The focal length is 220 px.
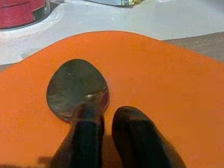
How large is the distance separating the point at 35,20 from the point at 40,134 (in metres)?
0.195

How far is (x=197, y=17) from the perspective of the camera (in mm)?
266

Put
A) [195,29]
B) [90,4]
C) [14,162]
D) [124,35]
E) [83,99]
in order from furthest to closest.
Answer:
[90,4], [195,29], [124,35], [83,99], [14,162]

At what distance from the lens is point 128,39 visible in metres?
0.184

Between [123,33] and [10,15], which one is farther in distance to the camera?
[10,15]

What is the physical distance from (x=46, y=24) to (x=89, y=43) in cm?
11.8

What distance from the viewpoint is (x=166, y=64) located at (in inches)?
6.31

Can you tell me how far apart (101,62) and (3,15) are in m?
0.159

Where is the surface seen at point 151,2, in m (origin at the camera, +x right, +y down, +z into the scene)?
(0.054, -0.111, 0.315)

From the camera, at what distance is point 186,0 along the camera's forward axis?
0.310 m

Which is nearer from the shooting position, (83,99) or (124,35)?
(83,99)

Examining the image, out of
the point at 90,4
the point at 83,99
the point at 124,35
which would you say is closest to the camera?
the point at 83,99

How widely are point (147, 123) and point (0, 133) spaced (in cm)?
8.1

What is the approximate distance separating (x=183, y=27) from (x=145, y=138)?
0.199 meters

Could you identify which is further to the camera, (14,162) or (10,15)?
(10,15)

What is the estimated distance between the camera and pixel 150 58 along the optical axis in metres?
0.166

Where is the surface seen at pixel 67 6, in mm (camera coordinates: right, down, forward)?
(-63, -110, 317)

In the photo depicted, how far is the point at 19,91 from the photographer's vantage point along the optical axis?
0.449 feet

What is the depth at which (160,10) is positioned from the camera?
0.952ft

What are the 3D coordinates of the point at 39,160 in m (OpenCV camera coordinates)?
(-0.035, 0.037, 0.102)

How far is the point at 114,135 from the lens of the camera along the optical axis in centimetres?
10.5

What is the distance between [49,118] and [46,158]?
0.025 m

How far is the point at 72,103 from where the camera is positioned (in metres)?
0.124
